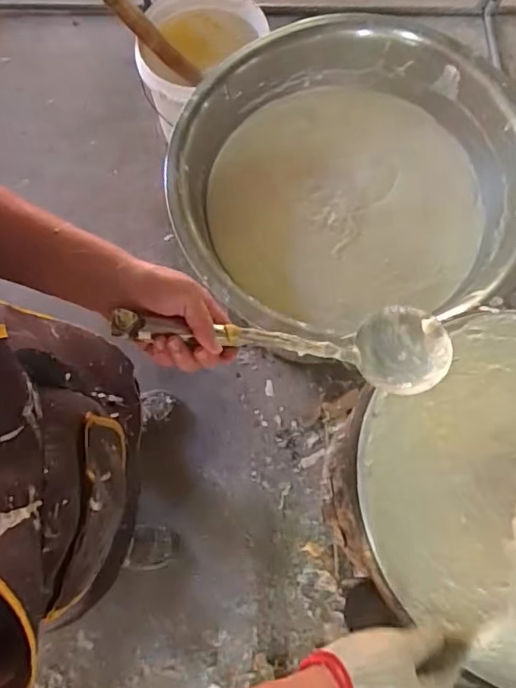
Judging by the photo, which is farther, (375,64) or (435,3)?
(435,3)

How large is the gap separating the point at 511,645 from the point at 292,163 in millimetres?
725

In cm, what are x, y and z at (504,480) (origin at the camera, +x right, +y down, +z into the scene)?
(26.2, 14.1, 60.8)

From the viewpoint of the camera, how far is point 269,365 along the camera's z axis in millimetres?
1473

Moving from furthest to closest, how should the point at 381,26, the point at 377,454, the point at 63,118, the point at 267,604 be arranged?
the point at 63,118
the point at 267,604
the point at 381,26
the point at 377,454

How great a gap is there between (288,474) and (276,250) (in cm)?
71.6

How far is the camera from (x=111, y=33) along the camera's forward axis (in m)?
1.721

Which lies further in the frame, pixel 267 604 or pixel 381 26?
pixel 267 604

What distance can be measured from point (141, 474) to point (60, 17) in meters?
1.595

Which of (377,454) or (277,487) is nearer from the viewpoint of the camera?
(377,454)

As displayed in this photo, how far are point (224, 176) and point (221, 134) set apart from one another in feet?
0.248

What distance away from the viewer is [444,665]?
52.4 cm

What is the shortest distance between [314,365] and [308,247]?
60.3cm

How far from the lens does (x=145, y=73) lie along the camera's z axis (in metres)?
0.949

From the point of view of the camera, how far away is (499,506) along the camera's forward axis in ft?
1.969

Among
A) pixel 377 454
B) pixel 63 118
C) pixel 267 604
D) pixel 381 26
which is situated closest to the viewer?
pixel 377 454

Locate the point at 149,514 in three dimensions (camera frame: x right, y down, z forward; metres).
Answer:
(-0.274, 0.414, 1.372)

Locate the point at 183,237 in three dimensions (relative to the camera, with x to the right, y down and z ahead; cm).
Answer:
(-11.0, -15.9, 76.6)

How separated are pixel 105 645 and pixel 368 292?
3.420 ft

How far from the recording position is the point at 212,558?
1.356 m

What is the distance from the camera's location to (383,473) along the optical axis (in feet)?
2.027

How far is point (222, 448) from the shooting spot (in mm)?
1434

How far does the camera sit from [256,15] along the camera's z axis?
3.332ft
